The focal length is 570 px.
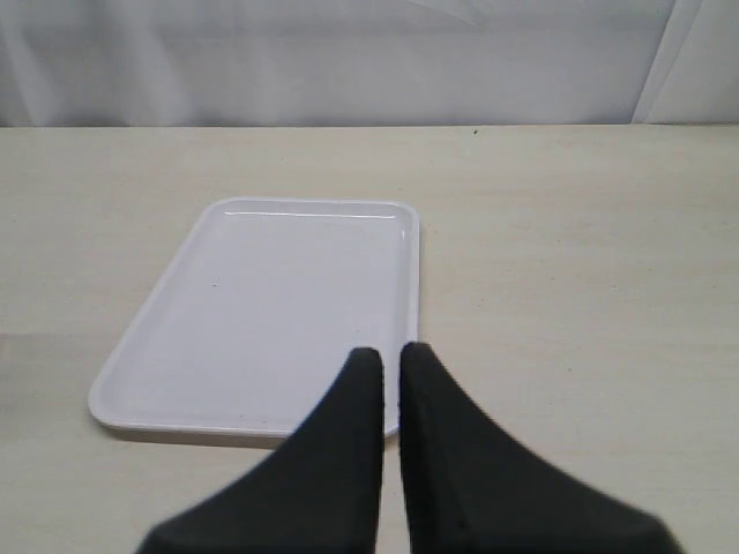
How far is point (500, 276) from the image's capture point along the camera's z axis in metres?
0.47

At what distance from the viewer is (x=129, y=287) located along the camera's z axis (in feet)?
1.51

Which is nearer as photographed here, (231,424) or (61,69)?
(231,424)

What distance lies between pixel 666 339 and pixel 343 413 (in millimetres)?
387

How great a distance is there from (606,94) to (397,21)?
27.3 centimetres

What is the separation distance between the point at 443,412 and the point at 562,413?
29.7 centimetres

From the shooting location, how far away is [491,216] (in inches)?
21.44

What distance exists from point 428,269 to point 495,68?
1.105ft

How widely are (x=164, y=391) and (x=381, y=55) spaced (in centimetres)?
48.1

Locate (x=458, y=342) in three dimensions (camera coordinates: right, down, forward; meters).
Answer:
(0.065, 0.063, 0.404)

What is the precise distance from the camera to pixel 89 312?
436 mm

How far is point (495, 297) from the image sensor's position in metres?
0.45

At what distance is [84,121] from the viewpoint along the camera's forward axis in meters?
0.75

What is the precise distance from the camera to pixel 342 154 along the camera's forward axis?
2.175 ft

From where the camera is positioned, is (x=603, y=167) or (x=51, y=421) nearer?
(x=51, y=421)

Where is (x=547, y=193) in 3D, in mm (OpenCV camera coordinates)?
(183, -62, 582)

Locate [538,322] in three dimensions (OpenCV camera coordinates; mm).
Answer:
(126, 50, 420)

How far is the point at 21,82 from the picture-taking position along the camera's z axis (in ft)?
2.37

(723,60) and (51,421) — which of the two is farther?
(723,60)

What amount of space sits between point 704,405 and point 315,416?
0.36 m

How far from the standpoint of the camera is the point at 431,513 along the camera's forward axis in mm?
70

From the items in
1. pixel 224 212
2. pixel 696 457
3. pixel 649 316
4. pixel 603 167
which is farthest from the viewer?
pixel 603 167

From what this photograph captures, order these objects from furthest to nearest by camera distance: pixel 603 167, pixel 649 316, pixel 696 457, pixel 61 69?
pixel 61 69 > pixel 603 167 > pixel 649 316 > pixel 696 457
